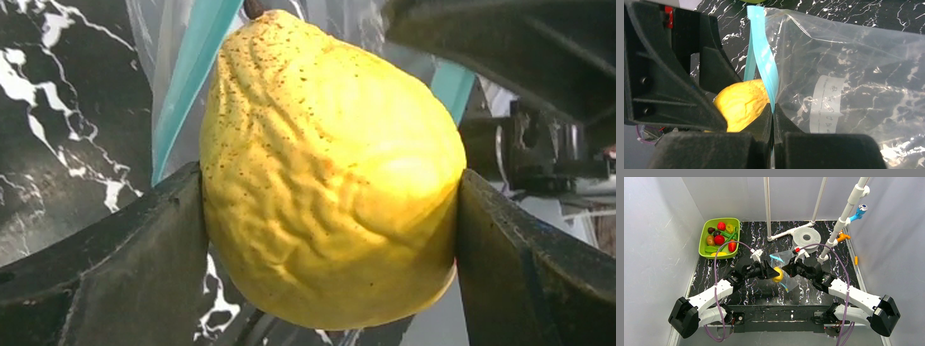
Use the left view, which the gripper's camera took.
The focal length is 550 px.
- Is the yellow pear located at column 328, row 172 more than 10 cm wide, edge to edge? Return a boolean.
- false
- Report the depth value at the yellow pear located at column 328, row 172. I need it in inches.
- 4.5 in
